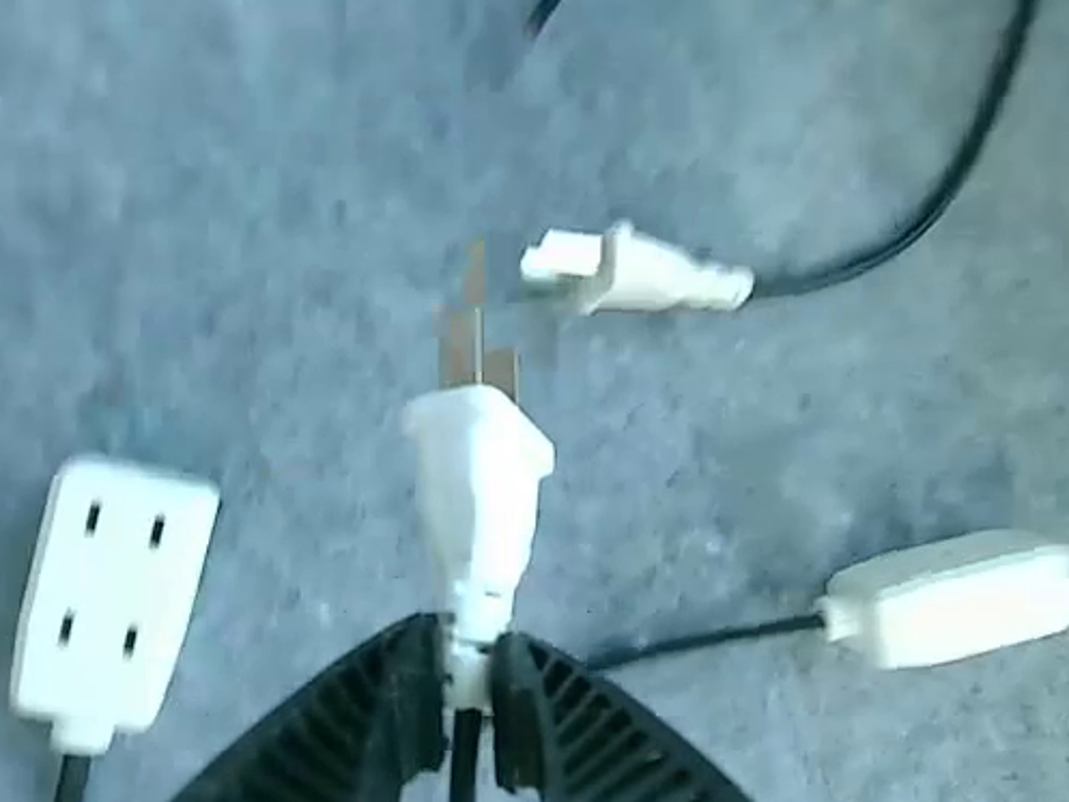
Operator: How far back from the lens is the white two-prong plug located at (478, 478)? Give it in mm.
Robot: Roughly 133mm
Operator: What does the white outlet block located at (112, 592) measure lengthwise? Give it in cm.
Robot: Roughly 6.0cm
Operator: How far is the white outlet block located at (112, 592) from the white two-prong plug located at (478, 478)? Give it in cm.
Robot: Roughly 9.3cm
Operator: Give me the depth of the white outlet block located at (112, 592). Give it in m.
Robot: Roughly 0.186m
